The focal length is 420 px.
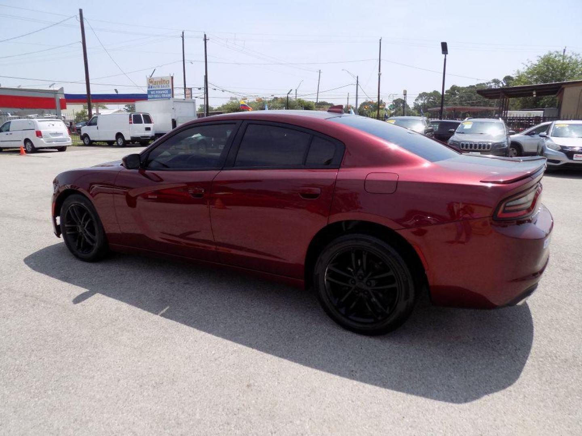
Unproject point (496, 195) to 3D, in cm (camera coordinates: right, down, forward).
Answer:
(121, -13, 247)

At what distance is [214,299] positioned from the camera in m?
3.57

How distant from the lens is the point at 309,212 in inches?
118

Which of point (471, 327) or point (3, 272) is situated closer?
point (471, 327)

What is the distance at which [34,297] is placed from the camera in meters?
3.64

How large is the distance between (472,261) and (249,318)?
1.67m

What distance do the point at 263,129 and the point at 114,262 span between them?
90.9 inches

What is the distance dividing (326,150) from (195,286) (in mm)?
1786

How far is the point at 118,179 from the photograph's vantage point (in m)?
4.05

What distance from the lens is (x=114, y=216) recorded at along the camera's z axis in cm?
411

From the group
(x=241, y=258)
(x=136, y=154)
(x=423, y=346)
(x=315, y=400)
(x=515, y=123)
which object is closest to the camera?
(x=315, y=400)

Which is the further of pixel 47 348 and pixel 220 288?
pixel 220 288

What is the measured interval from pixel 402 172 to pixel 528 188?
0.76m

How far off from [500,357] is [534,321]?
67 centimetres

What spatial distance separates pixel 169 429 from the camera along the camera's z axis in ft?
6.93

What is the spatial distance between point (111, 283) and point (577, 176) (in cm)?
1219

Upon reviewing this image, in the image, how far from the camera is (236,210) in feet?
10.9

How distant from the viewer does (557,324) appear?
10.1 ft

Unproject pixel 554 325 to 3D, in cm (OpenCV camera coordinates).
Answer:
(192, 79, 306)

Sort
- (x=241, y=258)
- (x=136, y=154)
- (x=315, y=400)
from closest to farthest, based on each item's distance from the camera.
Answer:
(x=315, y=400) < (x=241, y=258) < (x=136, y=154)

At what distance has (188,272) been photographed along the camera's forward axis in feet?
13.8

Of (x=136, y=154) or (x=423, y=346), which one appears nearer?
(x=423, y=346)

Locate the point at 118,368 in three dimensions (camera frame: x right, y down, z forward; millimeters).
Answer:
(-1075, 937, 2615)
